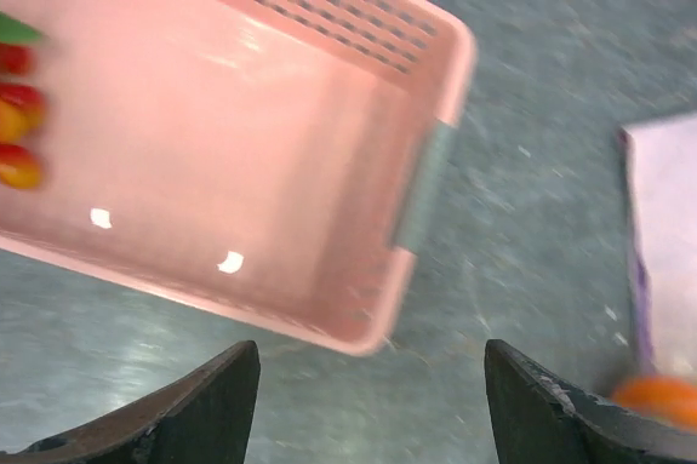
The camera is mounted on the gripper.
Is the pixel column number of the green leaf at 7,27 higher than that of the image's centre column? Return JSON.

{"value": "no"}

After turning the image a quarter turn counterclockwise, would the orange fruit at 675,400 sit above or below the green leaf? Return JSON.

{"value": "above"}

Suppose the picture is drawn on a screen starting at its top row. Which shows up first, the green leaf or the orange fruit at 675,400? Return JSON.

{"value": "the green leaf"}

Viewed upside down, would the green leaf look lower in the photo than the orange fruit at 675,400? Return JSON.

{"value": "yes"}

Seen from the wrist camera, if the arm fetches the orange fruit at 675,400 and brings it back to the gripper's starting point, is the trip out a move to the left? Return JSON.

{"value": "no"}

